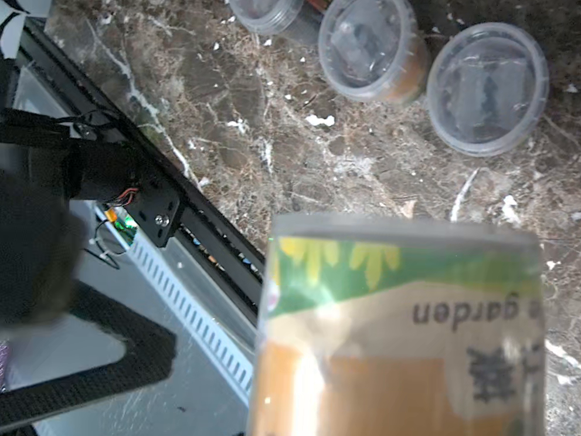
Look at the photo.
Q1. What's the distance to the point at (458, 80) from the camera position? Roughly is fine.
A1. The camera is 22 cm from the point at (458, 80).

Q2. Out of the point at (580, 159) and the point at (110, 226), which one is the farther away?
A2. The point at (110, 226).

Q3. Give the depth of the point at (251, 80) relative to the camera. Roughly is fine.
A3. Looks like 41 cm.

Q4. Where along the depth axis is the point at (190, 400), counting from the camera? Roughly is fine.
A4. Its depth is about 48 cm.

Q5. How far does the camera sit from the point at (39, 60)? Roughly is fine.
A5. Maybe 66 cm.

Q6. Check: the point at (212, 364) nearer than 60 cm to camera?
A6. Yes.

